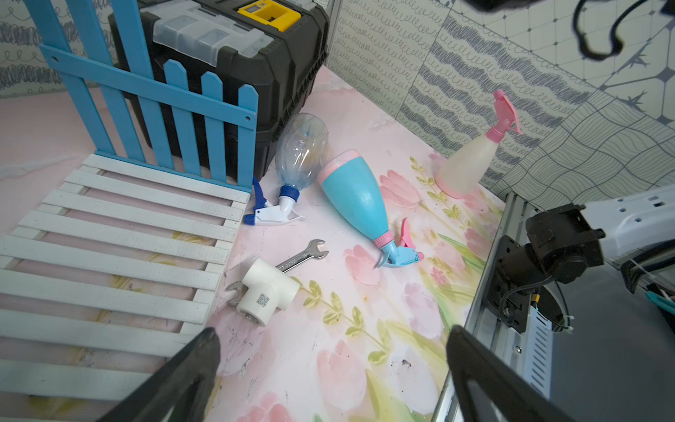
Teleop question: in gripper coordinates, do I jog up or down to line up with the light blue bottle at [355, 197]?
down
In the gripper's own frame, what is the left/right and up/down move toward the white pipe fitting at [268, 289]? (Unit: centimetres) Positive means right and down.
[-7.4, 11.2]
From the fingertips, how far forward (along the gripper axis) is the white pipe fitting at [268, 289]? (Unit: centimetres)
13.7
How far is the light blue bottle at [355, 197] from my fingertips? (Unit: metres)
0.280
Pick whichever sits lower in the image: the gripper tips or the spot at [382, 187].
the gripper tips
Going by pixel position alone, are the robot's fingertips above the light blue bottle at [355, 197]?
no
